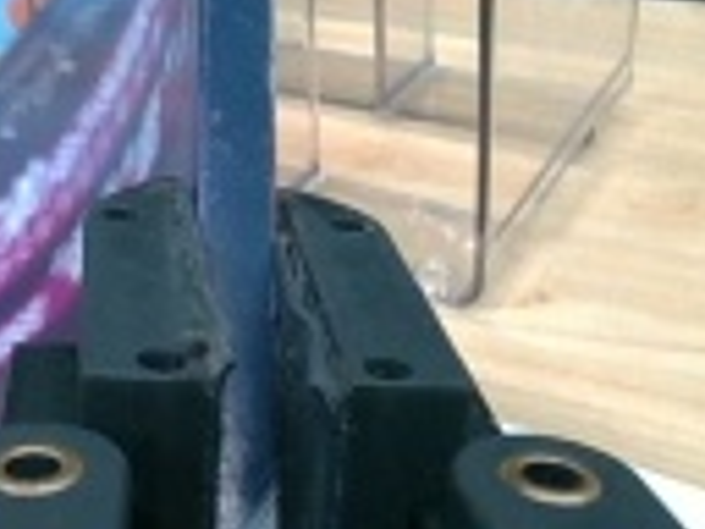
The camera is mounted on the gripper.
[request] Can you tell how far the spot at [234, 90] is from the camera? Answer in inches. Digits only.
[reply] 3.9
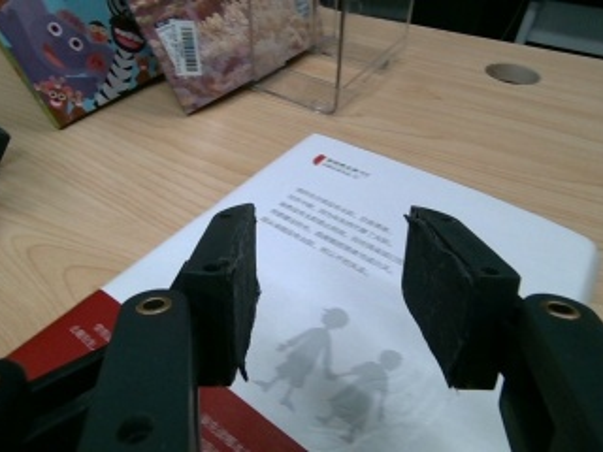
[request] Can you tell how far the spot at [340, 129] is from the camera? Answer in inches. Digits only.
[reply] 12.2
